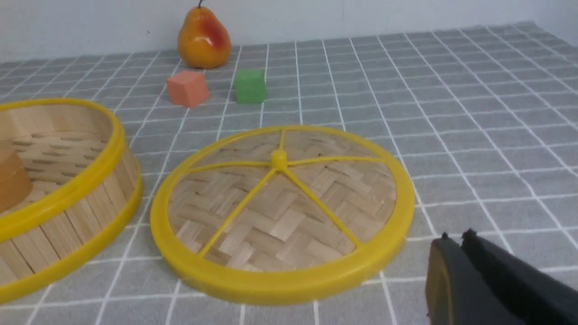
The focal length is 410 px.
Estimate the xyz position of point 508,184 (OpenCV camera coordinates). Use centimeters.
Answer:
(18.7, 1.3, 36.5)

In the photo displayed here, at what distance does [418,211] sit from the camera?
1.128ft

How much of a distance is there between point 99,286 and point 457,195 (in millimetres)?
296

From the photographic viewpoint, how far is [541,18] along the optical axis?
733 mm

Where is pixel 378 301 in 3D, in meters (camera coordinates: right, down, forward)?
(0.053, 0.088, 0.273)

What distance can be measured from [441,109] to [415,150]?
0.098 meters

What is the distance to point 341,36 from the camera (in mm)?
743

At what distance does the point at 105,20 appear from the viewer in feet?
2.359

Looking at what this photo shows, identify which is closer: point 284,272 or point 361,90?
point 284,272

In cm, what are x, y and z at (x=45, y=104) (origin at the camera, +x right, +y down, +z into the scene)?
(-26.4, -6.8, 43.2)

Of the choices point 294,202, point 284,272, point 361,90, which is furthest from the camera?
point 361,90

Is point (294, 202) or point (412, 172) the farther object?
point (412, 172)

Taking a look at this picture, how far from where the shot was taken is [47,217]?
0.286 meters

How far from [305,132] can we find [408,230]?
0.160 metres

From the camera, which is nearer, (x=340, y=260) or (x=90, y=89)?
(x=340, y=260)

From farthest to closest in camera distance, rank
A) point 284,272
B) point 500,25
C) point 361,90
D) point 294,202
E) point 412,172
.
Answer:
1. point 500,25
2. point 361,90
3. point 412,172
4. point 294,202
5. point 284,272

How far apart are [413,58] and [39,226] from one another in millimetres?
542

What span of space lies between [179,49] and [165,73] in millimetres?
45

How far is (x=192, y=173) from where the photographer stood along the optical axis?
14.81 inches

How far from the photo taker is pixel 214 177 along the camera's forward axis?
359mm

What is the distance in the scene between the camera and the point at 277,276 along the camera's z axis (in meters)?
0.274

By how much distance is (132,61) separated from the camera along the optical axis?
28.13 inches

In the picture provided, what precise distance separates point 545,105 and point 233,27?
1.661ft
